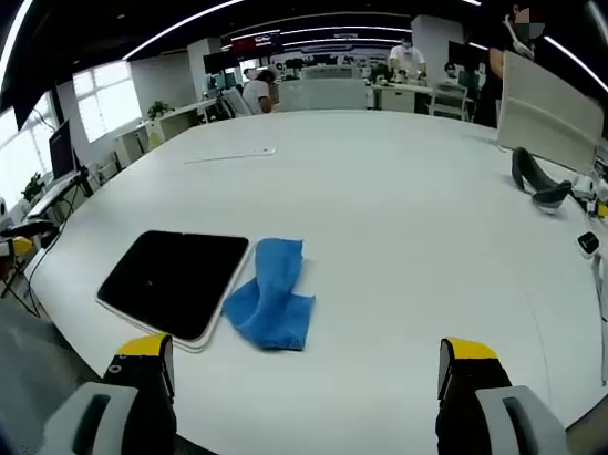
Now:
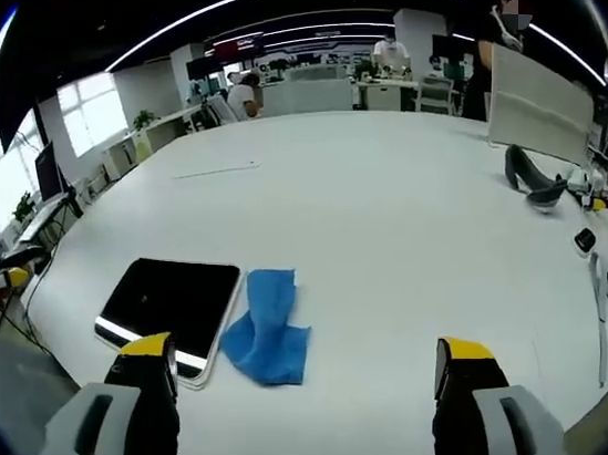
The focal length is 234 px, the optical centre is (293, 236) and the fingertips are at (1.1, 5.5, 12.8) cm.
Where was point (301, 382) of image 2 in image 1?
[303, 348]
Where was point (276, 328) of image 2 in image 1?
[281, 294]
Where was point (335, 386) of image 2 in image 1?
[336, 356]
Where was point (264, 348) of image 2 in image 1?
[267, 312]
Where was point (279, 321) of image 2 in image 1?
[284, 288]
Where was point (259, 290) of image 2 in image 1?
[267, 257]
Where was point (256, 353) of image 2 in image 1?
[259, 316]
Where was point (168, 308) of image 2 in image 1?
[174, 276]
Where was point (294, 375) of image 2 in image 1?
[295, 340]
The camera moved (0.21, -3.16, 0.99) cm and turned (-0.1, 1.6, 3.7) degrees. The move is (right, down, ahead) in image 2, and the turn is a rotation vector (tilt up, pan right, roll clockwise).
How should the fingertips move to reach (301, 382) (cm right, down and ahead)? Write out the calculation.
Match in image 1: (303, 348)
Lens distortion: too large to triangulate
Depth: about 18.1 cm
Right of the camera: about 0.7 cm
Down from the camera: about 13.2 cm
From the fingertips = (right, down, depth) - fingertips = (0.7, 13.2, 18.1) - (1.1, 5.5, 12.8) = (-0.4, 7.7, 5.3) cm
Between the fingers? no
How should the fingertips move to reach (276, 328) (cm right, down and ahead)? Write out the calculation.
Match in image 1: (281, 294)
Lens distortion: too large to triangulate
Depth: about 20.9 cm
Right of the camera: about -1.6 cm
Down from the camera: about 8.7 cm
From the fingertips = (right, down, depth) - fingertips = (-1.6, 8.7, 20.9) - (1.1, 5.5, 12.8) = (-2.7, 3.2, 8.1) cm
Between the fingers? no
